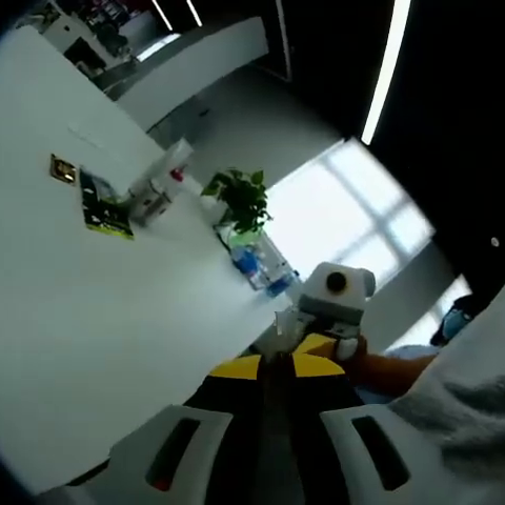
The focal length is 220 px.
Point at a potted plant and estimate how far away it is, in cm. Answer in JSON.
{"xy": [242, 192], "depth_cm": 112.2}
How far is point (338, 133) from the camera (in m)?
2.662
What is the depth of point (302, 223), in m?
2.570
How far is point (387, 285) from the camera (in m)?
2.338
